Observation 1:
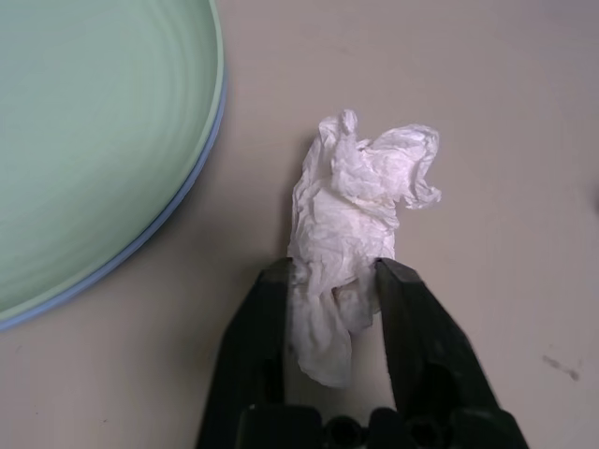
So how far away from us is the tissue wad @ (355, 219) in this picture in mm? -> Roughly 117 millimetres.
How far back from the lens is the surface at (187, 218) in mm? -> The depth is 148 millimetres.
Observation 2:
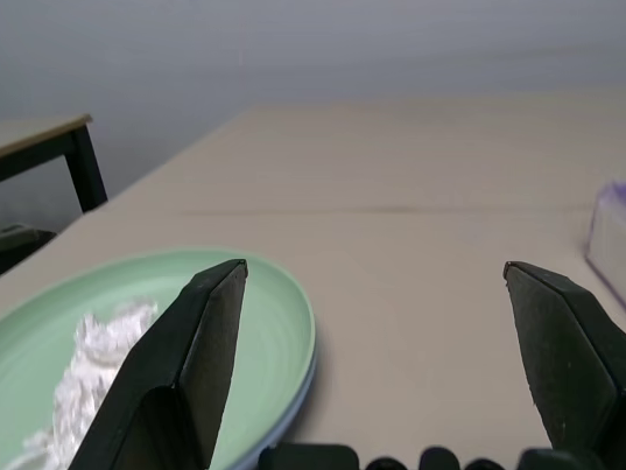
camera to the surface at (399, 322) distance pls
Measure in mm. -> 291 millimetres.
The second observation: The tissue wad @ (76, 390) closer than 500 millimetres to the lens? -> Yep.
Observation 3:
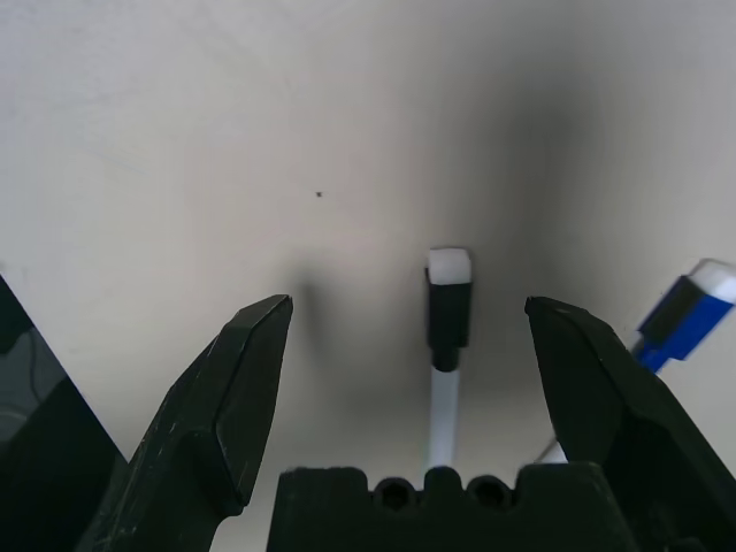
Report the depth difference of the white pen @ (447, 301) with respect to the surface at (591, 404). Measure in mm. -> The white pen @ (447, 301) is 52 millimetres farther back.
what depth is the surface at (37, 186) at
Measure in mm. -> Roughly 125 millimetres.
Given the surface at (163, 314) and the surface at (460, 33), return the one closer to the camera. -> Closer: the surface at (460, 33)
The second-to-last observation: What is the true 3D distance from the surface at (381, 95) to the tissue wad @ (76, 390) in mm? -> roughly 1291 millimetres
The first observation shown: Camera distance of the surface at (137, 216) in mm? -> Somewhere near 127 millimetres.
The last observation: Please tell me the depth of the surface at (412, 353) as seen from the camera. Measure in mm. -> 159 millimetres or so.
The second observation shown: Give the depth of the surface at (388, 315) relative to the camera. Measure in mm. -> It's about 298 millimetres away.
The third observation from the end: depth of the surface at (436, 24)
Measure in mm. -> Looks like 205 millimetres.
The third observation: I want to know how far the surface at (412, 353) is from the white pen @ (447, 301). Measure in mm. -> 27 millimetres
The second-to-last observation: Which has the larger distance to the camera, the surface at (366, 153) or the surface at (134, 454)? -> It's the surface at (366, 153).
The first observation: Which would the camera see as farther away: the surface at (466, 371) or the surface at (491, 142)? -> The surface at (491, 142), I'd say.
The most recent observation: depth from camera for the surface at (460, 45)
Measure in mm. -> That's 110 millimetres.
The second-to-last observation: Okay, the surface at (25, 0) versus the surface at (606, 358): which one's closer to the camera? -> The surface at (606, 358) is closest.
